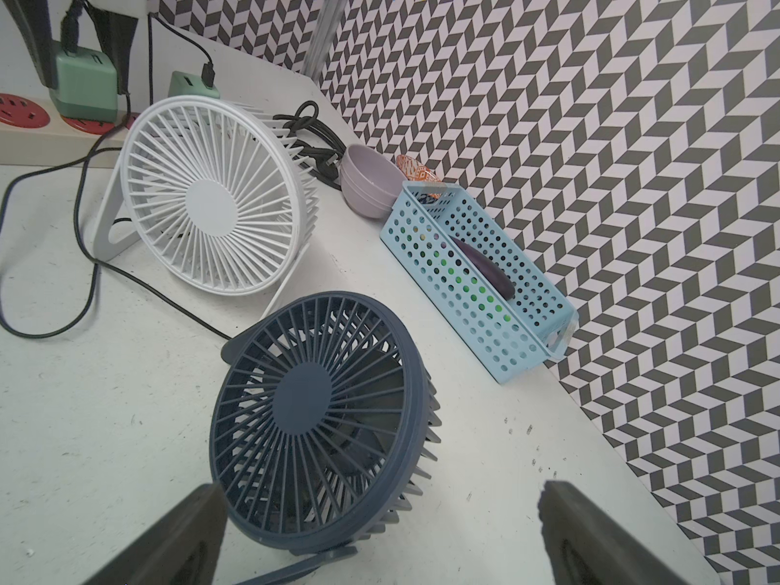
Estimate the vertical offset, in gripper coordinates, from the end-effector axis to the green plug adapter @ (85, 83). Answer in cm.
up 11.9 cm

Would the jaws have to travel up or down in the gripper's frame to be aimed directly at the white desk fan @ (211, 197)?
up

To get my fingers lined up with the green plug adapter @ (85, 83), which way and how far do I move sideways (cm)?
left 23.5 cm

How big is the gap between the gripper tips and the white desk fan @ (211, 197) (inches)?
about 8.3 in

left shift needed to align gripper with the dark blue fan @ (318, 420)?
yes

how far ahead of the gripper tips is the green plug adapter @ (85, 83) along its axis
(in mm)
about 258 mm

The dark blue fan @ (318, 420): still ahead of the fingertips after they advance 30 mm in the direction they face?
yes

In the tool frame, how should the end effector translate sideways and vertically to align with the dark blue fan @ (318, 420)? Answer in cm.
left 2.5 cm and down 3.6 cm

